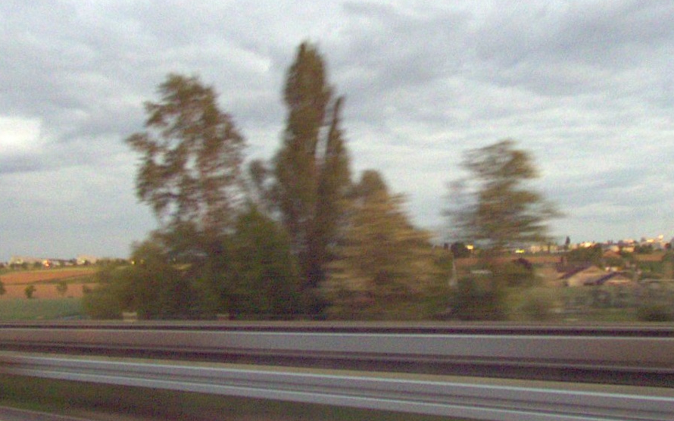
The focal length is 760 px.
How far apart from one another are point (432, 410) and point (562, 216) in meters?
60.2

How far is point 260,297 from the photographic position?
6883 cm

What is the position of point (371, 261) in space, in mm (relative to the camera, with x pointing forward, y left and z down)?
(55967, -2553, 3673)

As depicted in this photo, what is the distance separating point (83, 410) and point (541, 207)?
57134mm

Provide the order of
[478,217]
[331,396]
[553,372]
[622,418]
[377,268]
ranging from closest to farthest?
[622,418] < [331,396] < [553,372] < [377,268] < [478,217]

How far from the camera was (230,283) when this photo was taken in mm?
70801

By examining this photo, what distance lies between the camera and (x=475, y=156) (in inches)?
2723

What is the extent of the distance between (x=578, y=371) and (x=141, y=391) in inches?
234

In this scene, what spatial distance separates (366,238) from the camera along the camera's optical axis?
5558cm

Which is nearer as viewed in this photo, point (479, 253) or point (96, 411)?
point (96, 411)

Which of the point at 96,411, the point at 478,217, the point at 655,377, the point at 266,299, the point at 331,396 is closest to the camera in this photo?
the point at 331,396

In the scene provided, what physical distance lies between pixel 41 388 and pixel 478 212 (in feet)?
177

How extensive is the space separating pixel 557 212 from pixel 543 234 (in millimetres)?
2148

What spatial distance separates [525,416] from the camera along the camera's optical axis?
20.3 feet

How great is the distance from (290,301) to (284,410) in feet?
209

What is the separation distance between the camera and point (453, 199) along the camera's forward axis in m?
69.2

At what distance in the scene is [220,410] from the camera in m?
10.2

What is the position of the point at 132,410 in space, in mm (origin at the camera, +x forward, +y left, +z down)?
(10423, 2889, 2729)

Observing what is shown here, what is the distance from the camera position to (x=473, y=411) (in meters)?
6.47

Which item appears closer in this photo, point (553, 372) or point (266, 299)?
point (553, 372)

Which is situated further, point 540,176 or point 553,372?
point 540,176

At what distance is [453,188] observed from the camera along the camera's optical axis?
2777 inches

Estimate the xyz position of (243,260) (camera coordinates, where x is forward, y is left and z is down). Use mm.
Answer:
(72399, 8919, 4649)
